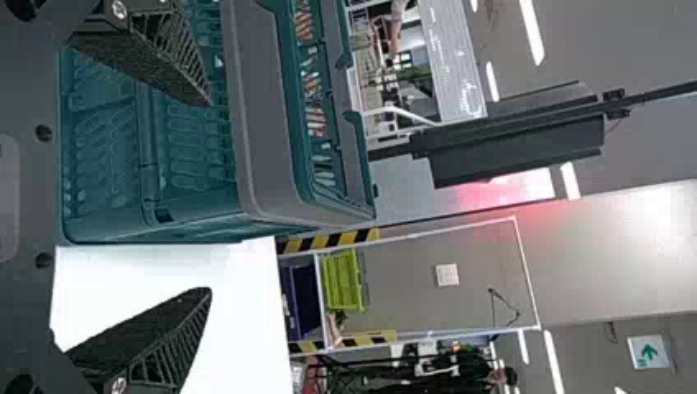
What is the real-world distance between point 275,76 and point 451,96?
1.41 metres

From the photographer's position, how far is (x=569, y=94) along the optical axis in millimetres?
1487

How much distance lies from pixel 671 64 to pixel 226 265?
9.693ft

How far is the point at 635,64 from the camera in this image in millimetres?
2594

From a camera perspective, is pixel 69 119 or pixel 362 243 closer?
pixel 69 119

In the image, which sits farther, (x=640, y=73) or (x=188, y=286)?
(x=640, y=73)

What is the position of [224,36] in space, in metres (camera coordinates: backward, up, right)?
(-0.287, 0.129, -0.105)

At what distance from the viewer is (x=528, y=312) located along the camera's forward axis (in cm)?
197.2

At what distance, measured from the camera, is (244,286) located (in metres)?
0.60

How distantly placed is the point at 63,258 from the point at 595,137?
1714mm

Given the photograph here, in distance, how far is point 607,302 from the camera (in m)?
1.94

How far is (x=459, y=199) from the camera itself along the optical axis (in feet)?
7.26

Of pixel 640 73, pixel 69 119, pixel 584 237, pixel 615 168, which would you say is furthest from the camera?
pixel 615 168

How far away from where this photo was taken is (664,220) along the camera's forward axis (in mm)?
1926

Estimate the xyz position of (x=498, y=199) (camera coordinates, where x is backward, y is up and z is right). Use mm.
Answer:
(-2161, -24, 880)

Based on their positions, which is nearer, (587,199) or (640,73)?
(587,199)

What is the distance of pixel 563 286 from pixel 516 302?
0.27 meters

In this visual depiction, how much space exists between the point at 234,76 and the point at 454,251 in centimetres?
205.0

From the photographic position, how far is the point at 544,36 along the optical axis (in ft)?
12.83

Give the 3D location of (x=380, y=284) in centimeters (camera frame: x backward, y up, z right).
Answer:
(-222.9, -55.8, 16.7)

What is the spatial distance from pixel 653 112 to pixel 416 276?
200.8 centimetres

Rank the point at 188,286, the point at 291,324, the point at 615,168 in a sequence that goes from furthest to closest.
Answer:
the point at 615,168 > the point at 291,324 > the point at 188,286

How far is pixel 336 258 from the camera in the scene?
2.00 metres
